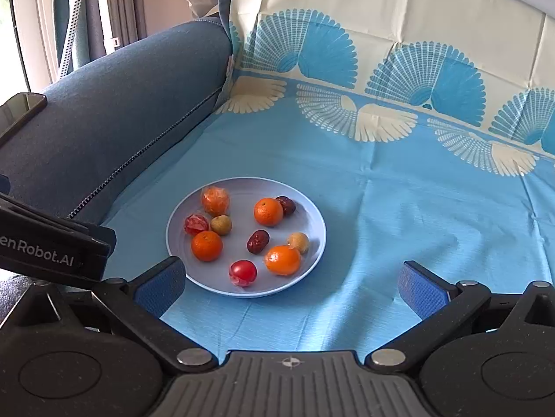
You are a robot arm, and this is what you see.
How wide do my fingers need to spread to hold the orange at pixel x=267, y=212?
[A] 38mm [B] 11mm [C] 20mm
[A]
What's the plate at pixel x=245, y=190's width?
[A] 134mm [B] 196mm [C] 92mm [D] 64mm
[B]
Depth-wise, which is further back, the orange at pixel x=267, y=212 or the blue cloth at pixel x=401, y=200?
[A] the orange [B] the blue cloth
[B]
